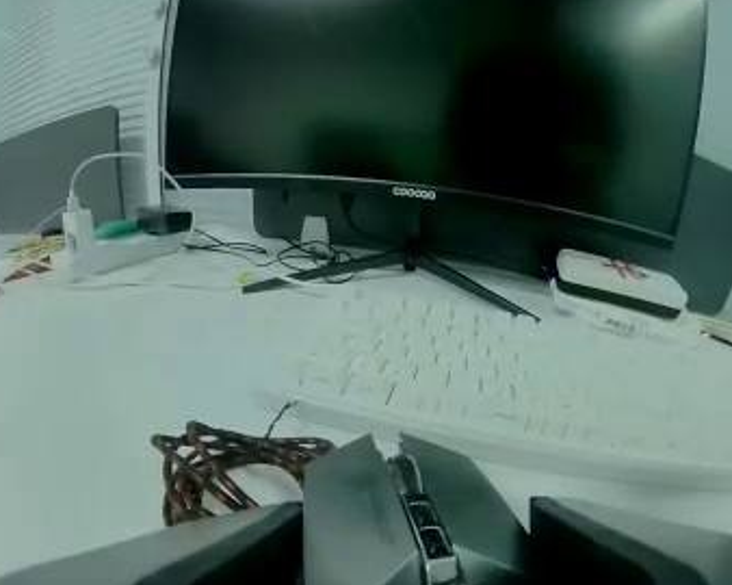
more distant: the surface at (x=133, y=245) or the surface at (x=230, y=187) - the surface at (x=133, y=245)
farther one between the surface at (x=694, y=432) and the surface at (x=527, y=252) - the surface at (x=527, y=252)
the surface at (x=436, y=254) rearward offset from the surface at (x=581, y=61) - 20.2 centimetres
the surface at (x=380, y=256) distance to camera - 41.4 centimetres
